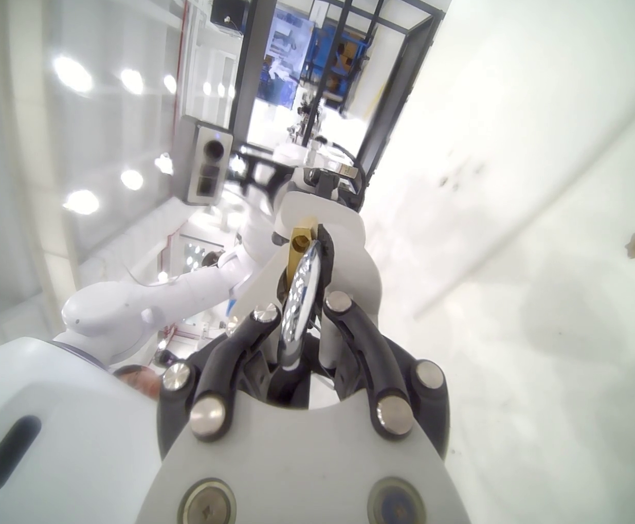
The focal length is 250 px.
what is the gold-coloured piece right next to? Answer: it's right next to a shiny silver object with a patterned surface.
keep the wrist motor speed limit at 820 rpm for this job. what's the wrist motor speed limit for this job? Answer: it's 820 rpm.
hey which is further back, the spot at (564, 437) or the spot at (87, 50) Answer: The spot at (87, 50), I'd say.
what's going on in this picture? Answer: a robot gripper with black fingers is seen close up with a shiny silver object and a gold-coloured piece by its fingers, in a bright white room with robot equipment around.
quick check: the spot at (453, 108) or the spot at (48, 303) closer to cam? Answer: The spot at (453, 108) is closer.
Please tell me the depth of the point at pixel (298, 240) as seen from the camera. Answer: Depth: 11.4 cm.
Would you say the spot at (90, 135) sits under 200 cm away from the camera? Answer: no
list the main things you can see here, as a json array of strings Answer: ["gripper with black fingers", "shiny silver patterned object", "gold-coloured piece", "white robot arm", "black metal frame", "ceiling lights"]
